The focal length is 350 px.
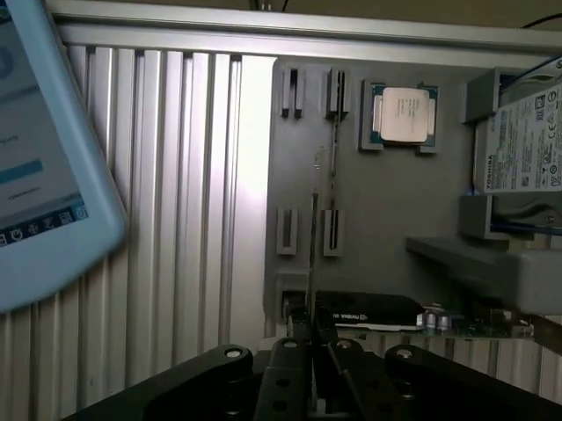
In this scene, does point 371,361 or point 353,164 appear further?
point 353,164

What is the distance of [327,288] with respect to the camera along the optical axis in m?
0.284

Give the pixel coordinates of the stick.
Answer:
(315, 220)

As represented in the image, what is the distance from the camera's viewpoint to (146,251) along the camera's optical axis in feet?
0.946

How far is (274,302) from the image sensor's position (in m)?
0.276

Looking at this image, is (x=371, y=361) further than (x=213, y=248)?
No

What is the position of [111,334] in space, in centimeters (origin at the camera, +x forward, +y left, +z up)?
(29.0, 14.4, -10.5)

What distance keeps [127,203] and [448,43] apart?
0.988 feet

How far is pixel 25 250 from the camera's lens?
25.0 centimetres

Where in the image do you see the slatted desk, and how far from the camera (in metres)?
(176, 220), 0.289 metres

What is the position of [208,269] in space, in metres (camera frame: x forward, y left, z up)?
(0.291, 0.061, -0.050)

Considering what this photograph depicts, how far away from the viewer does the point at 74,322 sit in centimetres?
28.8

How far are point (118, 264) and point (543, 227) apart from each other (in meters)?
0.308

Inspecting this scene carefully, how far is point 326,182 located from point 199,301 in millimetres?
146

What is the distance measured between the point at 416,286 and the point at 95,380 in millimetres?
283

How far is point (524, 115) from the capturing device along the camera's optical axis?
0.223 meters

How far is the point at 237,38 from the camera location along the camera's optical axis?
0.286m

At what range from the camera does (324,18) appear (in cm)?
28.7

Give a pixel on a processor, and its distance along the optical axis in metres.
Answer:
[404, 113], 0.270 metres

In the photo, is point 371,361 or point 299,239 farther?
point 299,239

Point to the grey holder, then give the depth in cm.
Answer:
[388,201], 28.5 cm
